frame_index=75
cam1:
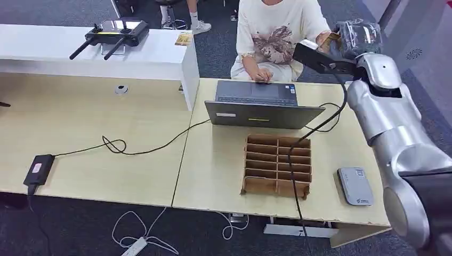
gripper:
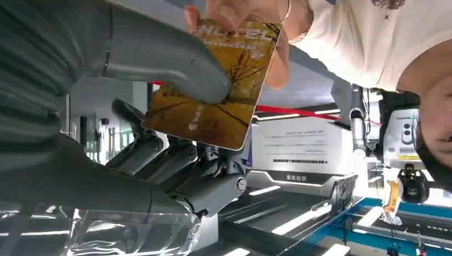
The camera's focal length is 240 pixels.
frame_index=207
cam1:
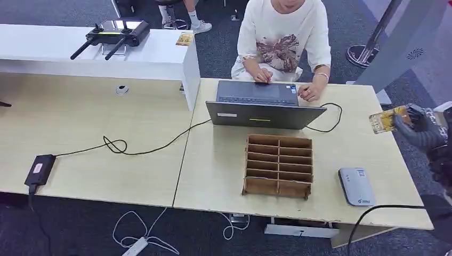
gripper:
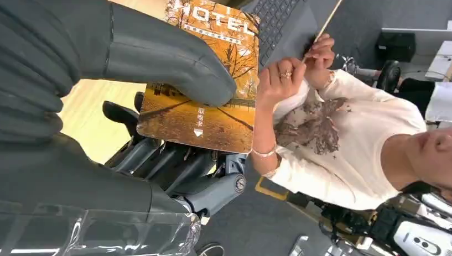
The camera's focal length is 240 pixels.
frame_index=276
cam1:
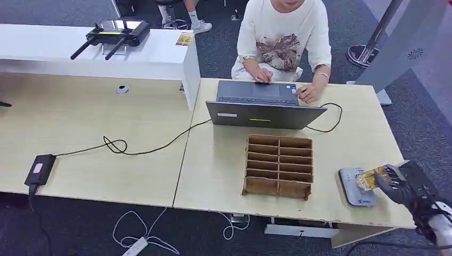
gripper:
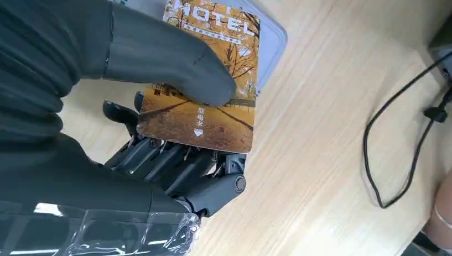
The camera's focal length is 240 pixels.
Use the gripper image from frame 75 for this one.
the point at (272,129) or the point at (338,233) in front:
the point at (338,233)
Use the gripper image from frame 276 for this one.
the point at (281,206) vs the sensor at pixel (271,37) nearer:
the sensor at pixel (271,37)
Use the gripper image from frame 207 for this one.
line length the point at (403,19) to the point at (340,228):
9.0ft
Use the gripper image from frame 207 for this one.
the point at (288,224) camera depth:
9.2ft
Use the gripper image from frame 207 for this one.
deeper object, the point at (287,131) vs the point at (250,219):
the point at (250,219)
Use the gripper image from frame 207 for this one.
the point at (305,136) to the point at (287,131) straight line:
0.2ft
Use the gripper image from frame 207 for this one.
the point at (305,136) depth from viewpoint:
2.7ft
